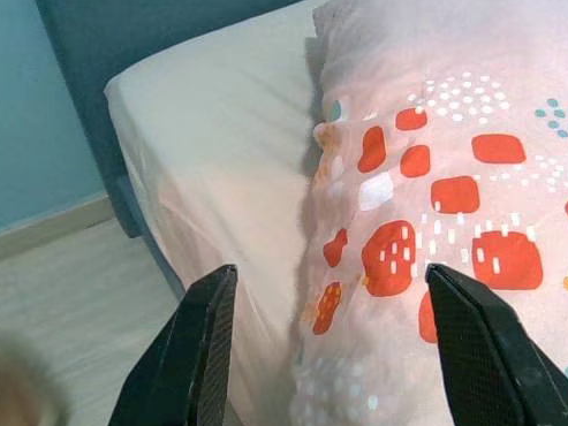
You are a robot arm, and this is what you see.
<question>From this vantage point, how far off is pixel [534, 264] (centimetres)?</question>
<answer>22.7</answer>
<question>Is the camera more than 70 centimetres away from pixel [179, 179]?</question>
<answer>No.</answer>
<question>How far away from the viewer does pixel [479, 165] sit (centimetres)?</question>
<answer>27.4</answer>
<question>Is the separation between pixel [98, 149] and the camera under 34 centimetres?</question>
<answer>No.</answer>
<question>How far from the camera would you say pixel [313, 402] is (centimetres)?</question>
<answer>24.3</answer>
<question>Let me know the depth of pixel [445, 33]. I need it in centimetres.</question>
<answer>38.3</answer>
